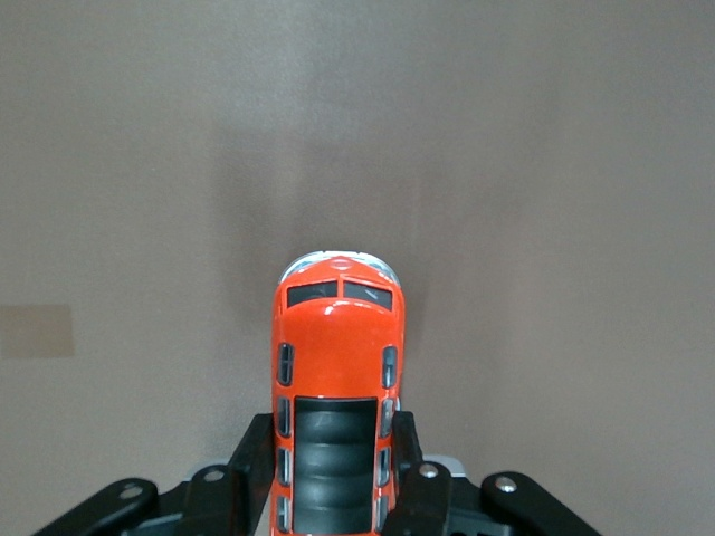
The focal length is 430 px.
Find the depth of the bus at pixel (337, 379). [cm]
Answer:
I'd estimate 13.9 centimeters.
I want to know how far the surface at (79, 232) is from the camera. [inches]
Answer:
Somewhere near 7.0 inches.
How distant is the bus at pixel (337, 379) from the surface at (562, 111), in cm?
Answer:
Somewhere around 14.9 centimeters.
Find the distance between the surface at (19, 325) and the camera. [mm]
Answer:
Roughly 182 millimeters.
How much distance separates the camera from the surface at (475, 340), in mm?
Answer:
Its depth is about 198 millimeters.
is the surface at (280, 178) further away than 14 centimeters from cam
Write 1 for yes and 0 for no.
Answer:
1
